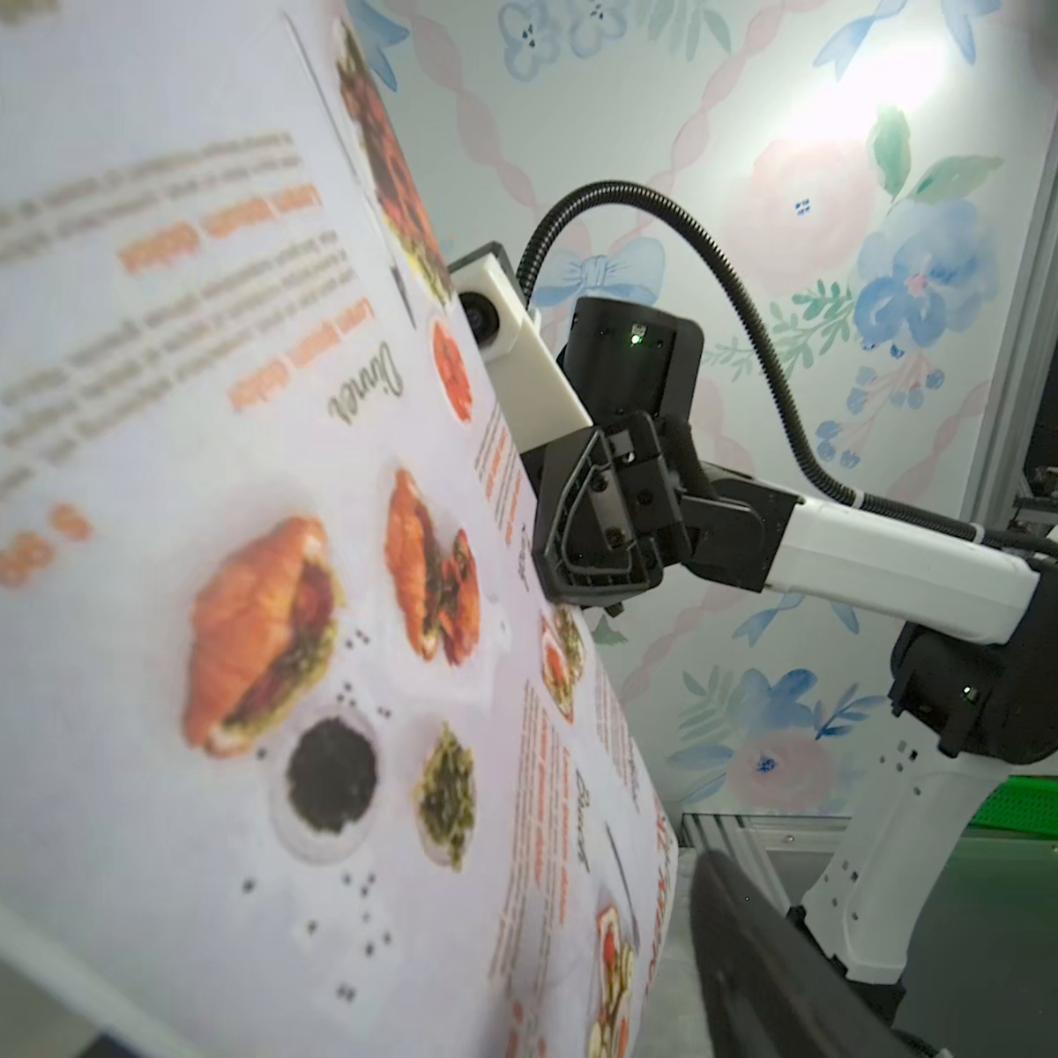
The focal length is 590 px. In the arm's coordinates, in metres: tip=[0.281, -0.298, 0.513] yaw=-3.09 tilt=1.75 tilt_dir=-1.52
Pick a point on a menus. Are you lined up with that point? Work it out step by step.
Menus: pixel (258, 490)
Spot straight below the gripper: (498, 1007)
Gap right in the image ≈ -0.028 m
Gap up in the image ≈ -0.011 m (measured parallel to the ground, though from here the point appears above the landing spot)
Image right, in the arm's axes = (cos(yaw), sin(yaw)) = (cos(-3.09), sin(-3.09)) = (-0.999, -0.052)
Image up, in the arm's axes = (-sin(yaw), cos(yaw)) = (0.052, -0.999)
Move = gap right · image right + gap up · image up = -0.028 · (-0.999, -0.052) + (-0.011) · (0.052, -0.999) = (0.027, 0.012) m
New position = tip + move = (0.281, -0.298) + (0.027, 0.012) = (0.308, -0.286) m
Length of the move = √(0.027² + 0.012²) = 0.030 m
Lined up (within 0.02 m)? 0.030 ≥ 0.02, so no
